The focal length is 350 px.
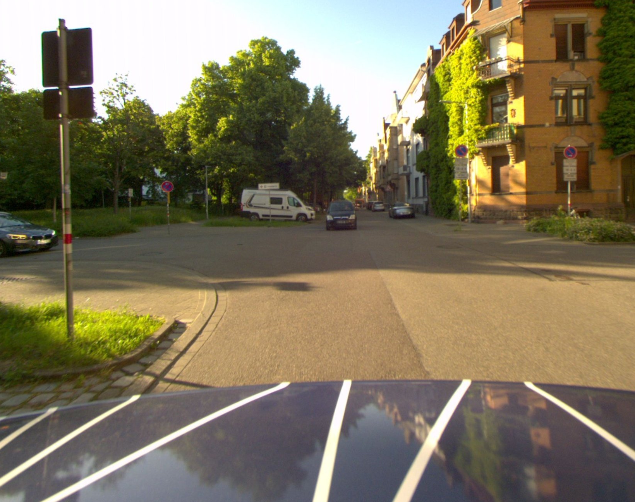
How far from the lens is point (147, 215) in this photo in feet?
89.3

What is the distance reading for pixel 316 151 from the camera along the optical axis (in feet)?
89.4

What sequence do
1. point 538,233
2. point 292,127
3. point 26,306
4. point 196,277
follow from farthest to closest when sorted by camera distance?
1. point 292,127
2. point 538,233
3. point 196,277
4. point 26,306

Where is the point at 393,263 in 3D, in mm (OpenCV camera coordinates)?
(1982, 313, 9012)

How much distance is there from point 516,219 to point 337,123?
16.7 m

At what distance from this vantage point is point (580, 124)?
16567 mm

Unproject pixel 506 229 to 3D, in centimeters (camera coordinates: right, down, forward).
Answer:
(943, -105, 1679)

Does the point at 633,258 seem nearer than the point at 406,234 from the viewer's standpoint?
Yes

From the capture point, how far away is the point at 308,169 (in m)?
29.2

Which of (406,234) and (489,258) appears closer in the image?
(489,258)

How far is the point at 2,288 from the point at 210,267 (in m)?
4.10

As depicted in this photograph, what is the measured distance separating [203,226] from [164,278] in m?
16.2

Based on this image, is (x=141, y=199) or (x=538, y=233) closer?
(x=538, y=233)

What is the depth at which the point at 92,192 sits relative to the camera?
22.9m

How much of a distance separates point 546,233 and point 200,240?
15.2 m

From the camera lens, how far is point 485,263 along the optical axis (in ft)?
28.3

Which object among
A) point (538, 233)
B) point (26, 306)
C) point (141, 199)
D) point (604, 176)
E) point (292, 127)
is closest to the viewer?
point (26, 306)

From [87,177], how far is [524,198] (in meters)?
24.9

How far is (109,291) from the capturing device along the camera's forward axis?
753 centimetres

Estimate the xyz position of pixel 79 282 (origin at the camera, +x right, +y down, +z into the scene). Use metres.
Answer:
(-5.24, 0.63, 8.49)

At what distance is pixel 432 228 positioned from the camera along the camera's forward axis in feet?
64.7

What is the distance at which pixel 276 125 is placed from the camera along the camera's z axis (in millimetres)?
32358

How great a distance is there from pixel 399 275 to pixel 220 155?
26034 mm
